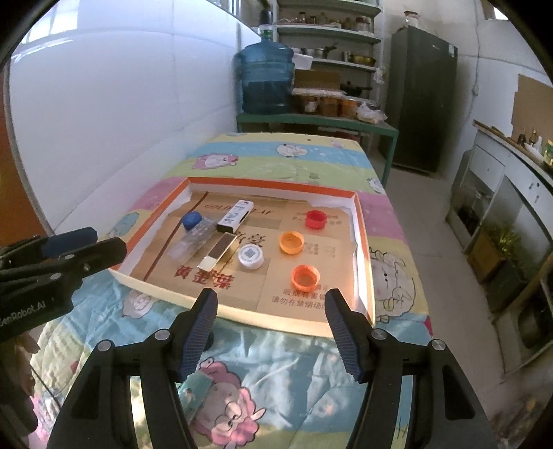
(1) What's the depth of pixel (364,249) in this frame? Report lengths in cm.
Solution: Estimated at 23.6 cm.
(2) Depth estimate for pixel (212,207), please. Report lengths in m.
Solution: 0.339 m.
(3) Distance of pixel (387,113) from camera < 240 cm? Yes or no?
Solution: yes
